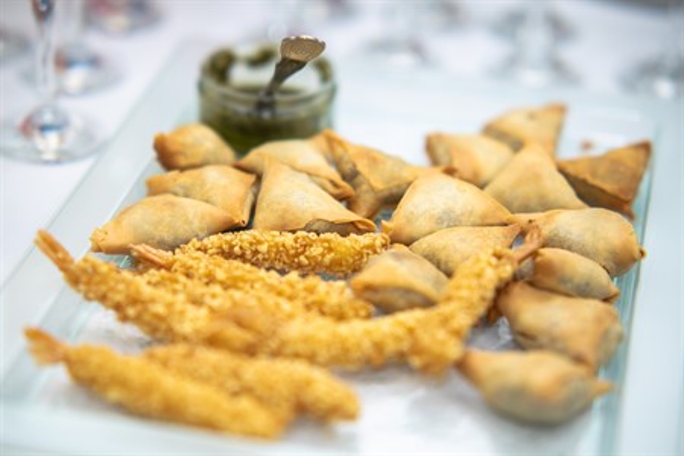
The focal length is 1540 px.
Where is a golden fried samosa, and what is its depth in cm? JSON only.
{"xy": [532, 383], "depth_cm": 62.3}
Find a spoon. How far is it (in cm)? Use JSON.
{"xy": [289, 67], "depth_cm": 78.4}
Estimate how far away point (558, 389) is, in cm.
62.2
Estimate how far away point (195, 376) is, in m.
0.627
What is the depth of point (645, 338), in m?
0.695
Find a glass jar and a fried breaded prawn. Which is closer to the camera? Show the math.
Glass jar: pixel (245, 87), depth ≈ 85.6 cm
Fried breaded prawn: pixel (397, 329), depth ≈ 64.6 cm
Comparison: 64.6 < 85.6
Closer: fried breaded prawn
